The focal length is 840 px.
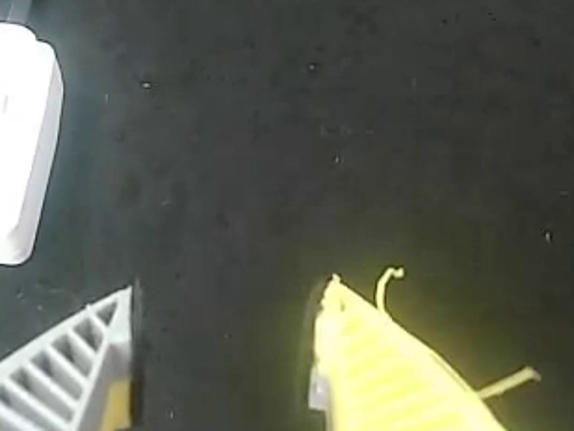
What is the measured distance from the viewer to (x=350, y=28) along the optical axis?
21.6 centimetres

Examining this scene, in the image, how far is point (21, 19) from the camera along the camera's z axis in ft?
0.663

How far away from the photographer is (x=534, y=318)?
7.60 inches

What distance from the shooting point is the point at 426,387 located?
0.368ft

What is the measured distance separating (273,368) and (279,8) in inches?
3.63

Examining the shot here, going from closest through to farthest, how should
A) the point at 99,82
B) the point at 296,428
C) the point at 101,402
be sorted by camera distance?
the point at 101,402 < the point at 296,428 < the point at 99,82

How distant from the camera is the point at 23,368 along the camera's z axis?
105mm

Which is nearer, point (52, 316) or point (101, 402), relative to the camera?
point (101, 402)

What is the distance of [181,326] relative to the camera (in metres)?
0.184

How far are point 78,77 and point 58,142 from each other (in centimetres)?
1.8

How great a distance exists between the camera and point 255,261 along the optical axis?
0.191 meters

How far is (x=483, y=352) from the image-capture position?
0.621ft

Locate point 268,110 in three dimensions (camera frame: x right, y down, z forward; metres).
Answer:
(-0.004, -0.026, 0.205)

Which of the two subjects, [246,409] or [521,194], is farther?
[521,194]

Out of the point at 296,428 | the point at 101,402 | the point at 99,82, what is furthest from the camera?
the point at 99,82

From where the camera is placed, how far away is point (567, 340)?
19.2cm

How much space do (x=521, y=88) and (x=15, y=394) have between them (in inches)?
6.11

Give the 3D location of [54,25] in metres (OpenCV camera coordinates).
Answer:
(-0.058, -0.048, 0.207)

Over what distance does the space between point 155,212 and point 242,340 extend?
3.6cm

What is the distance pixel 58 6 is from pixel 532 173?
12.4 centimetres

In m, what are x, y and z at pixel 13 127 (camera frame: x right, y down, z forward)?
(-0.058, -0.019, 0.175)

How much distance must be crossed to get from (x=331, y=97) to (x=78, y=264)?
73 mm

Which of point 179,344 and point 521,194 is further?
point 521,194
